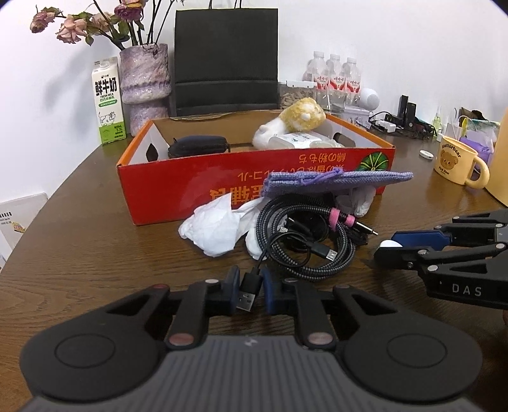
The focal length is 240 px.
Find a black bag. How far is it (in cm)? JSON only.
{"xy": [225, 60], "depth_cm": 48.9}
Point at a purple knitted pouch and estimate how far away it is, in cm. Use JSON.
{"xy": [336, 182], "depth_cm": 18.7}
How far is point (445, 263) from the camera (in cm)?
11.2
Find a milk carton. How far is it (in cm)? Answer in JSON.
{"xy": [107, 101], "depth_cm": 48.3}
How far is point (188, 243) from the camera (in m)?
0.222
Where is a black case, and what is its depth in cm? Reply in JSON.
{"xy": [197, 145], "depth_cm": 28.8}
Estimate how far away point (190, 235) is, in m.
0.203
